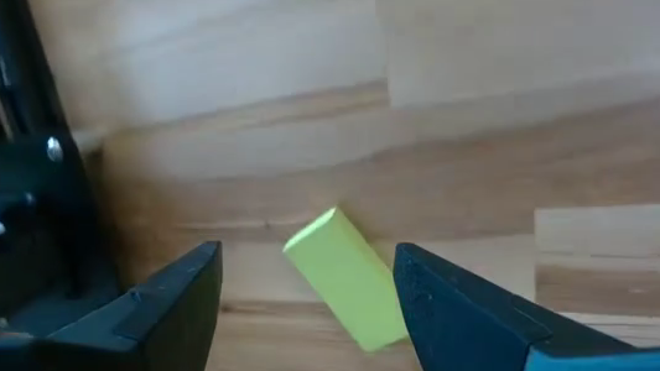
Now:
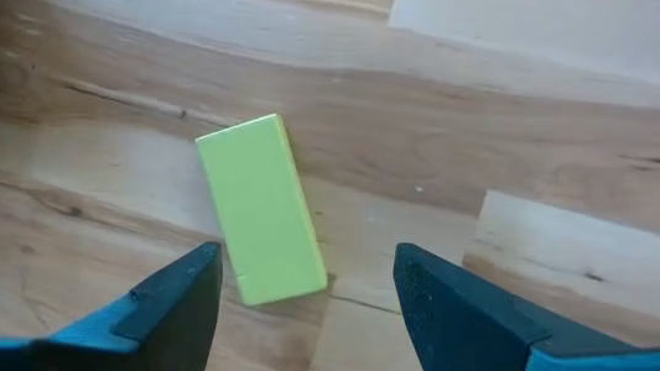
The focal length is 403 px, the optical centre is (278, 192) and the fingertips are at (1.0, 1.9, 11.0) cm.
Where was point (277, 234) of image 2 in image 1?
[368, 296]
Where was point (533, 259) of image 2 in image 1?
[603, 253]
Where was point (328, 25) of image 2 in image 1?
[345, 125]
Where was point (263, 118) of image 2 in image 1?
[326, 212]
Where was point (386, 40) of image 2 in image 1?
[396, 119]
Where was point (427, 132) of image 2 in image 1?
[461, 180]
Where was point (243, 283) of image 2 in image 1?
[357, 337]
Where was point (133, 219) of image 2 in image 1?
[265, 304]
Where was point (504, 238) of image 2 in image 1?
[568, 243]
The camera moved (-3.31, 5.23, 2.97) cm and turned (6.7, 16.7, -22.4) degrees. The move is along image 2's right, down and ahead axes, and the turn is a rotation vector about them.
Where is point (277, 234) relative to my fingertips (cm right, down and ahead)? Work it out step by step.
Same point in image 1: (368, 296)
Lens distortion: small
Without the rotation = (368, 296) rotated by (-6.7, -16.7, 22.4) degrees = (196, 351)
Parallax in y = 351 − 234 = 117 px
Pixels from centre = 351 − 192 = 159 px
Depth = (focal length × move down − pixels from centre × move ahead) / parallax = (403 × 5.23 − 159 × 2.97) / 117 = (2107.69 − 472.23) / 117 = 1635.46 / 117 = 14.0 cm
Right of the camera = (x − centre x) × depth / focal length = (277 − 278) × 14.0 / 403 = 0.0 cm
Down from the camera = (y − centre y) × depth / focal length = (234 − 192) × 14.0 / 403 = 1.5 cm
Offset = (right, down, depth) − fingertips = (0.0, 1.5, 14.0) − (1.0, 1.9, 11.0) = (-1.0, -0.4, 3.0) cm
Between the fingers? no
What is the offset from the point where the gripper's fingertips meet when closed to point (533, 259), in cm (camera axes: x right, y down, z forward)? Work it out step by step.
Same point in image 1: (603, 253)
Lens distortion: small
Without the rotation = (603, 253) rotated by (-6.7, -16.7, 22.4) degrees = (405, 374)
Parallax in x = 405 − 533 = -128 px
Pixels from centre = 405 − 278 = 127 px
Depth = (focal length × move right − pixels from centre × move ahead) / parallax = (403 × (-3.31) − 127 × 2.97) / (-128) = (-1333.93 − 377.19) / (-128) = -1711.12 / (-128) = 13.4 cm
Right of the camera = (x − centre x) × depth / focal length = (533 − 278) × 13.4 / 403 = 8.5 cm
Down from the camera = (y − centre y) × depth / focal length = (259 − 192) × 13.4 / 403 = 2.2 cm
Offset = (right, down, depth) − fingertips = (8.5, 2.2, 13.4) − (1.0, 1.9, 11.0) = (7.5, 0.3, 2.4) cm
Between the fingers? no
